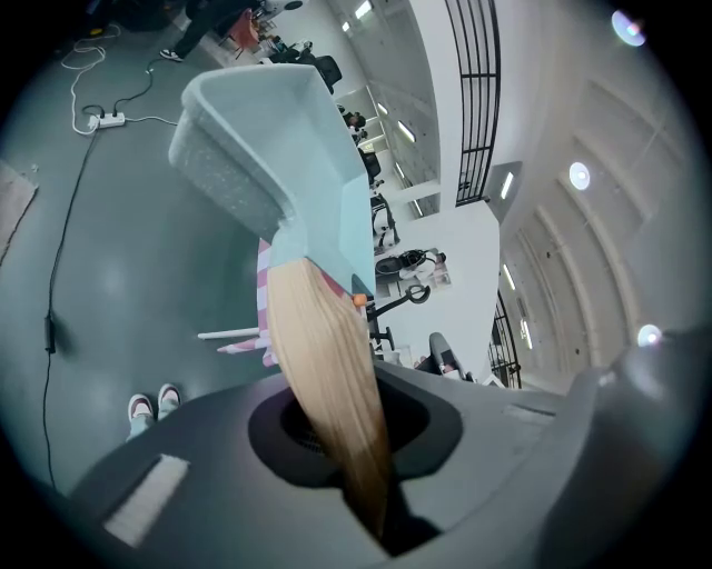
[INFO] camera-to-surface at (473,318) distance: 302 cm
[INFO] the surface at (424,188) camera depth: 334 cm
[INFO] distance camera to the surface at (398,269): 298 cm
